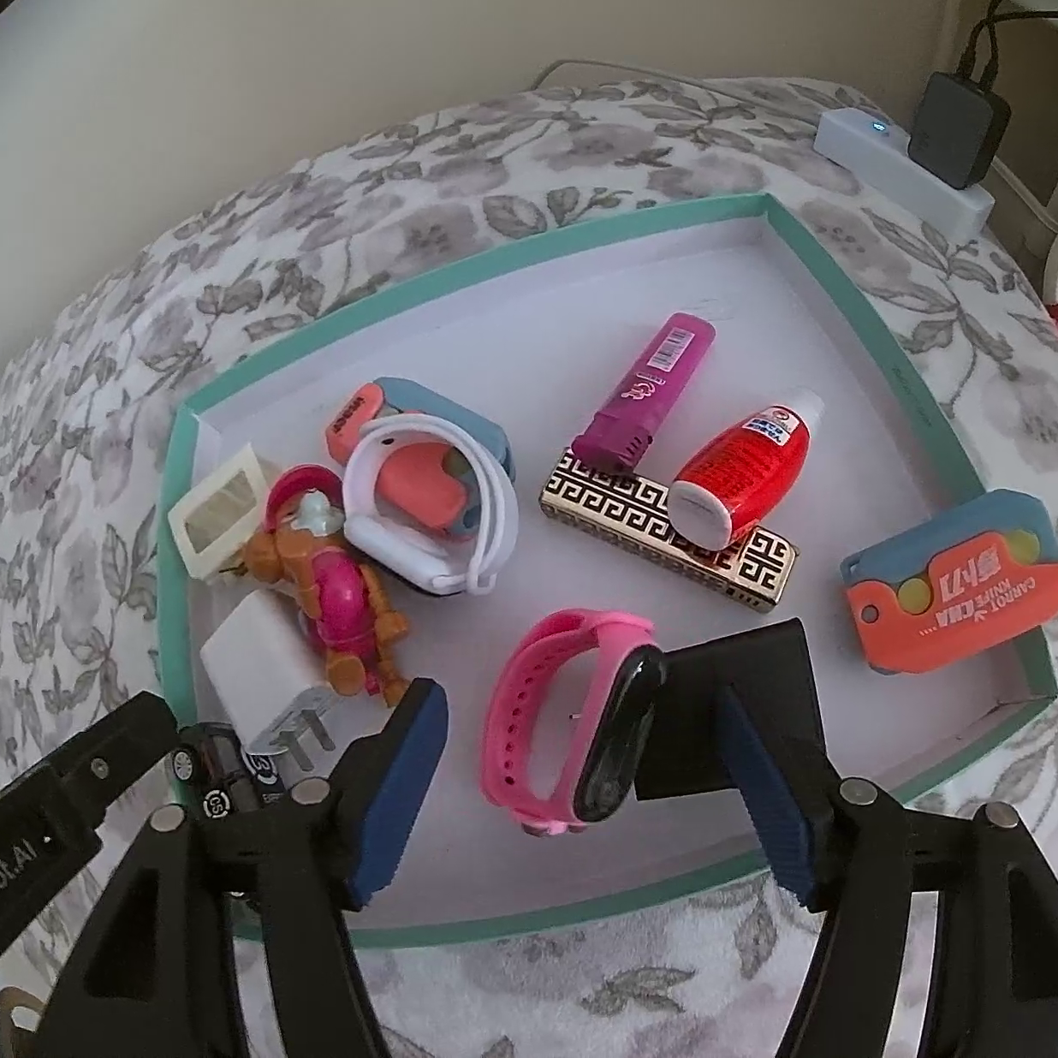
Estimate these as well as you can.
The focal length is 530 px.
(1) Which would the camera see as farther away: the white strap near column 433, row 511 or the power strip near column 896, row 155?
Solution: power strip
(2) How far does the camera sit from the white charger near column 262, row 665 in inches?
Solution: 6
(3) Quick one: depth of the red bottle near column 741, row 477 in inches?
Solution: 5
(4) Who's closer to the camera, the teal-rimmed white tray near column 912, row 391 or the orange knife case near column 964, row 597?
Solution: orange knife case
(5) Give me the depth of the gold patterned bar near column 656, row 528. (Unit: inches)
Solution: 6
